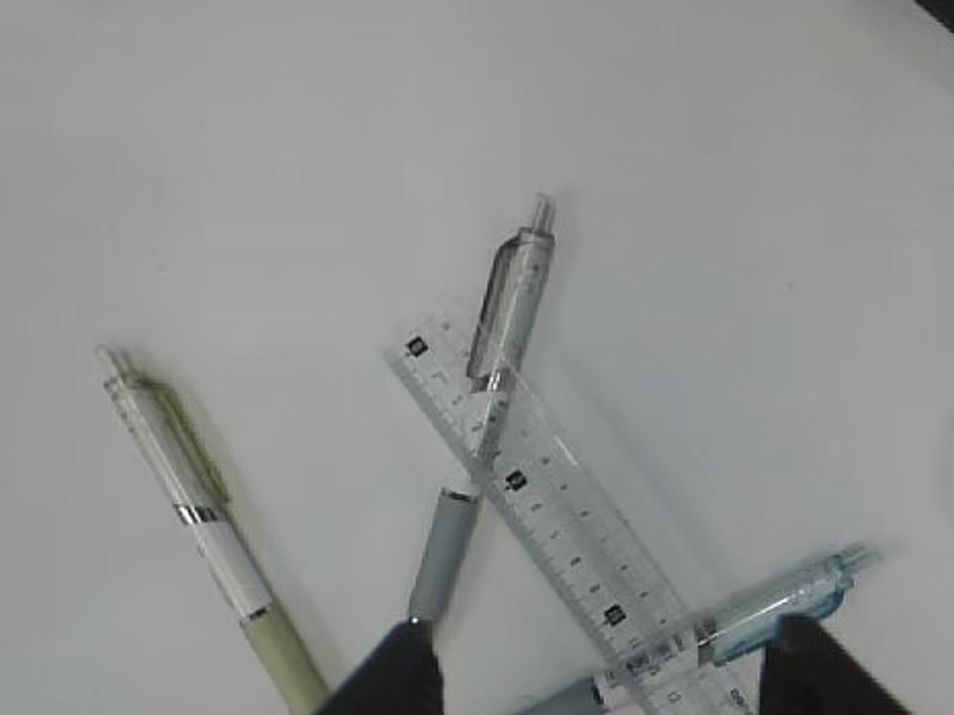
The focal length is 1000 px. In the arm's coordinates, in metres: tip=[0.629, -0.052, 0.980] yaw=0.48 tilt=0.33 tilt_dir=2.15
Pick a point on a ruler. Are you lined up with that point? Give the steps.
Ruler: pixel (559, 525)
Going straight down, the gripper lands at: (603, 459)
Offset right in the picture ≈ -0.013 m
Offset up in the picture ≈ -0.019 m
Picture right, in the arm's axes = (cos(yaw), sin(yaw)) = (cos(0.48), sin(0.48)) = (0.887, 0.462)
Picture up, in the arm's axes = (-sin(yaw), cos(yaw)) = (-0.462, 0.887)
Move = offset right × picture right + offset up × picture up = -0.013 × (0.887, 0.462) + (-0.019) × (-0.462, 0.887) = (-0.003, -0.023) m
Goal = tip + move = (0.629, -0.052) + (-0.003, -0.023) = (0.626, -0.075) m
Distance to move = √((-0.003)² + (-0.023)²) = 0.023 m
Lined up (within 0.02 m)? 0.023 ≥ 0.02, so no
